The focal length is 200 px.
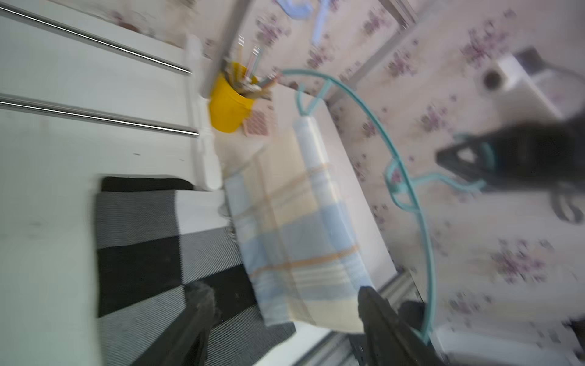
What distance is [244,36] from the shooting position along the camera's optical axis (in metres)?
0.590

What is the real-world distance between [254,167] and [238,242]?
0.148 metres

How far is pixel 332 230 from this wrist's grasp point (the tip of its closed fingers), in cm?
16.7

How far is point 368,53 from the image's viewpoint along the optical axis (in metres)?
0.806

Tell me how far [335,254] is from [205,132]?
32.7cm

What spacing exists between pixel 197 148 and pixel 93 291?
0.251 m

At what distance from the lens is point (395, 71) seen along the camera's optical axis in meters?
0.790

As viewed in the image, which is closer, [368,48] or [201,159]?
[201,159]

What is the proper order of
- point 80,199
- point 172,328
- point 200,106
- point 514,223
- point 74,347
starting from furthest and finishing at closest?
point 514,223
point 200,106
point 80,199
point 74,347
point 172,328

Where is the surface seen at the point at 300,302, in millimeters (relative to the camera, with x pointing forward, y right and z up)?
(294, 16, -164)

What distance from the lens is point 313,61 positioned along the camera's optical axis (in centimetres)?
75.5

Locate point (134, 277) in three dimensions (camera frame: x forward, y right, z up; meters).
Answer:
(0.282, -0.213, -0.126)

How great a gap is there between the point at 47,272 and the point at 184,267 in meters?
0.151

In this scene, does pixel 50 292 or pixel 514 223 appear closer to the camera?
pixel 50 292

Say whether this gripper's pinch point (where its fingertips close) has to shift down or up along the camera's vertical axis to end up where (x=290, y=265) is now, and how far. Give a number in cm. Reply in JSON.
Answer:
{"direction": "down", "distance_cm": 6.6}

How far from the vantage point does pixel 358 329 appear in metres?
0.234

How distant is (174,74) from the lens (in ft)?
1.545

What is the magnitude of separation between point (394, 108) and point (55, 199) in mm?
944

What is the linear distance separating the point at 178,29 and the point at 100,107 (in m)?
0.293

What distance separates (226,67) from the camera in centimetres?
37.9

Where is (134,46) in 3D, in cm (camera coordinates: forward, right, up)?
(44.2, -33.4, 27.2)

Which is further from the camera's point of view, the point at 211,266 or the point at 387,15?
the point at 387,15

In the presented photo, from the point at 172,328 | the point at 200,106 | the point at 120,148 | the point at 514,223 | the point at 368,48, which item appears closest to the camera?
the point at 172,328

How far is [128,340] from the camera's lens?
10.06 inches

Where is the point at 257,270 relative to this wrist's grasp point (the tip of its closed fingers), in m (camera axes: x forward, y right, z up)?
(0.265, -0.055, -0.098)

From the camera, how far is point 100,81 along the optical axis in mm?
368

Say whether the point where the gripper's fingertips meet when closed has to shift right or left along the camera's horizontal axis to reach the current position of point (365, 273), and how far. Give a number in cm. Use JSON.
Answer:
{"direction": "right", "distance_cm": 9.0}
